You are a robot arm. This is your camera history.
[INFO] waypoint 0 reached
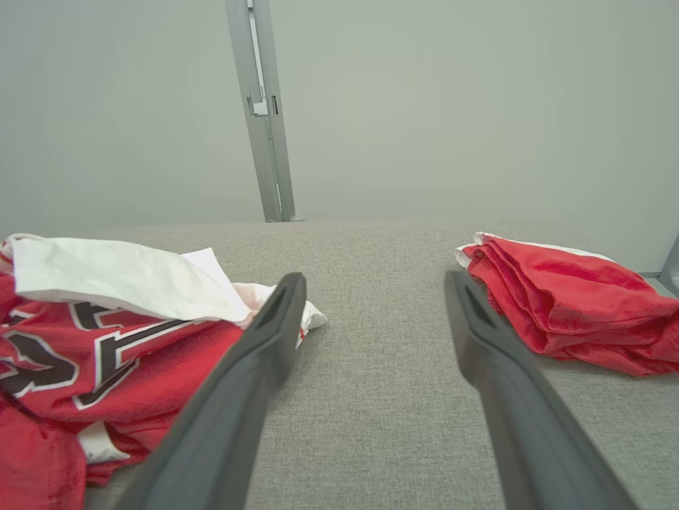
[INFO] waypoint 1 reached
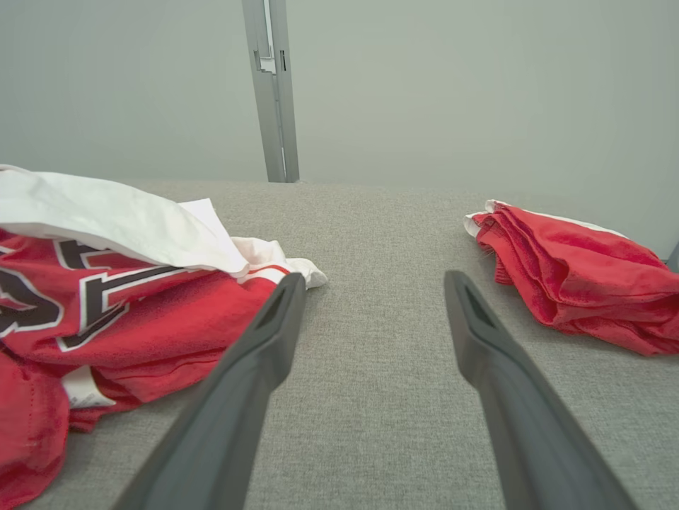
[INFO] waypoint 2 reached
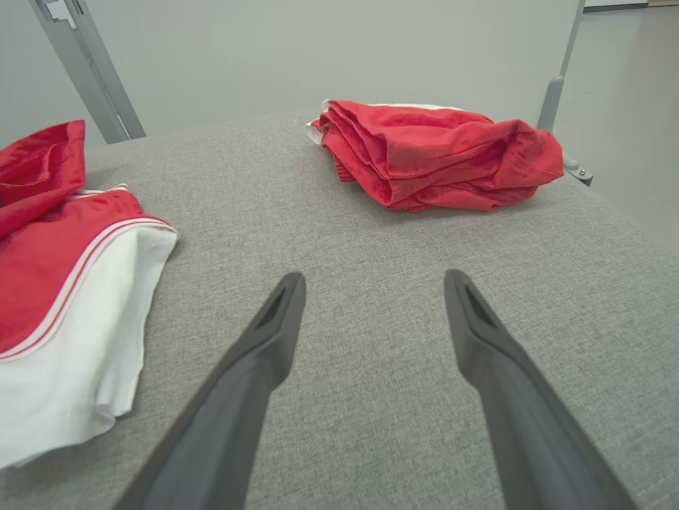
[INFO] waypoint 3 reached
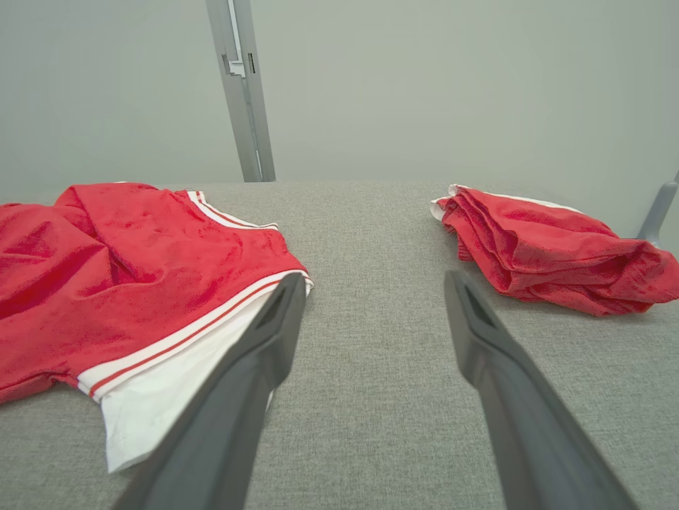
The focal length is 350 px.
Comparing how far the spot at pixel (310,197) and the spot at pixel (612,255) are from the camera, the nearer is the spot at pixel (612,255).
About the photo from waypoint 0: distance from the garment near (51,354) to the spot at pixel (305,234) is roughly 30cm
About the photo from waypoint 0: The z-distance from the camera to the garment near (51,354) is 18cm.
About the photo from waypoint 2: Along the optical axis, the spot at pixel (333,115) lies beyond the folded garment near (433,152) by 6cm.
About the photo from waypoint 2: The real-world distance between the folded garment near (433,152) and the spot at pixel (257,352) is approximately 17cm.
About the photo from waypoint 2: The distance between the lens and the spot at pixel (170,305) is 21cm.
